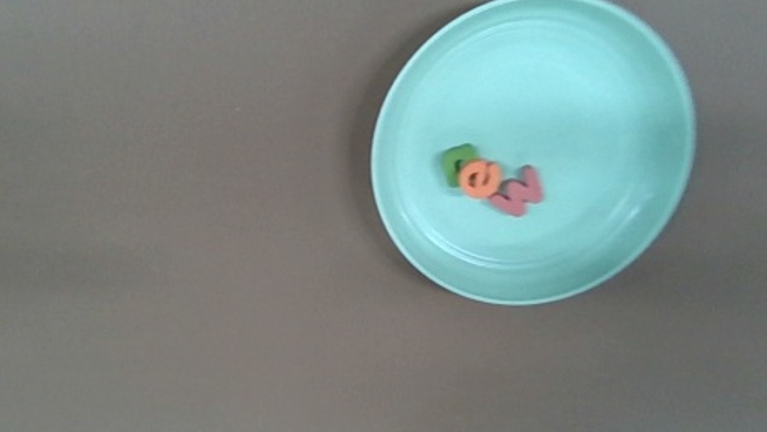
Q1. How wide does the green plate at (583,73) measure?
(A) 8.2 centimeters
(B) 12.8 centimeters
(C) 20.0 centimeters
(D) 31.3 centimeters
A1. C

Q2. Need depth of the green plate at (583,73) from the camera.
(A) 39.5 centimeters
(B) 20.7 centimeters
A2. A

